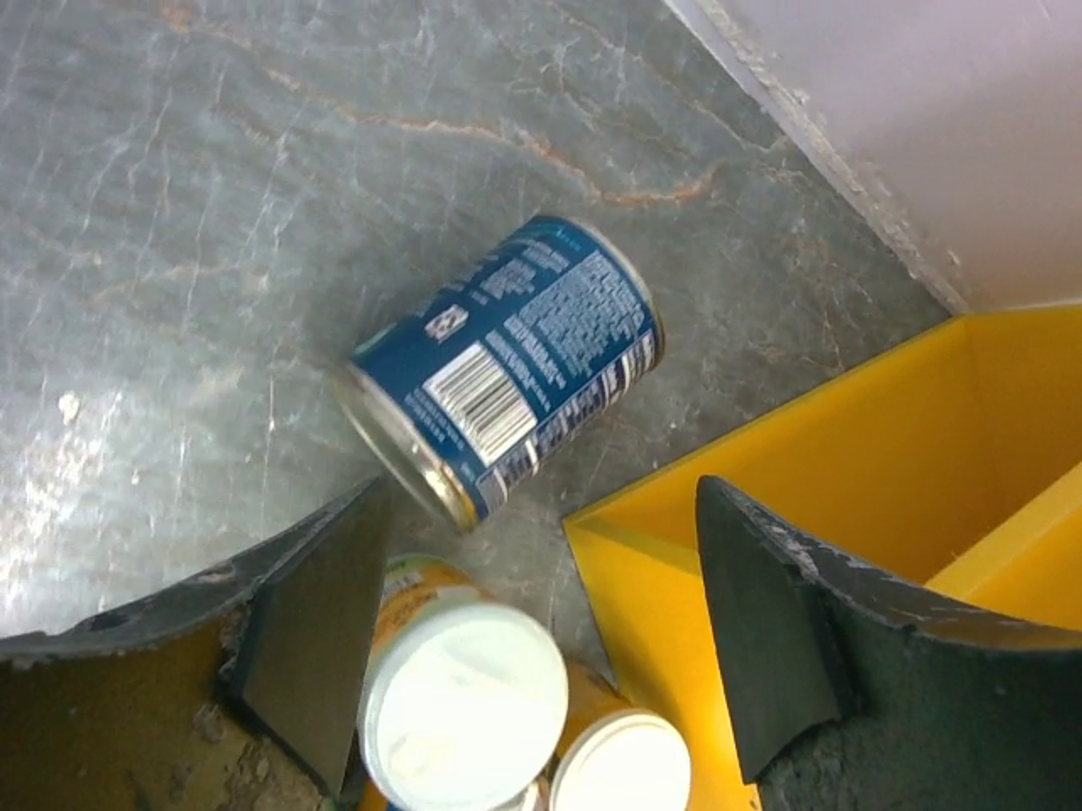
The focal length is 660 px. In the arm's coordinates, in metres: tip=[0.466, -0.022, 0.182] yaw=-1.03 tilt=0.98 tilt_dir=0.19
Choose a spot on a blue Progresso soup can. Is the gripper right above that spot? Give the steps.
Blue Progresso soup can: pixel (464, 396)
Spot straight below the gripper: (432, 465)
Error right in the picture ≈ 0.011 m
Error up in the picture ≈ 0.024 m
Picture right, in the arm's axes = (cos(yaw), sin(yaw)) = (cos(-1.03), sin(-1.03)) = (0.515, -0.857)
Picture up, in the arm's axes = (-sin(yaw), cos(yaw)) = (0.857, 0.515)
Move = error right × picture right + error up × picture up = 0.011 × (0.515, -0.857) + 0.024 × (0.857, 0.515) = (0.026, 0.003) m
Target = tip + move = (0.466, -0.022) + (0.026, 0.003) = (0.492, -0.019) m
Length of the move = √(0.026² + 0.003²) = 0.026 m
Lined up (within 0.02 m)? 0.026 ≥ 0.02, so no
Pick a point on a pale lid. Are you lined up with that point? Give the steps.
Pale lid: pixel (629, 764)
Spot straight below the gripper: (432, 465)
Error right in the picture ≈ 0.086 m
Error up in the picture ≈ -0.129 m
Picture right, in the arm's axes = (cos(yaw), sin(yaw)) = (cos(-1.03), sin(-1.03)) = (0.515, -0.857)
Picture up, in the arm's axes = (-sin(yaw), cos(yaw)) = (0.857, 0.515)
Move = error right × picture right + error up × picture up = 0.086 × (0.515, -0.857) + (-0.129) × (0.857, 0.515) = (-0.066, -0.140) m
Target = tip + move = (0.466, -0.022) + (-0.066, -0.140) = (0.400, -0.162) m
Length of the move = √((-0.066)² + (-0.140)²) = 0.155 m
Lined up (within 0.02 m)? 0.155 ≥ 0.02, so no
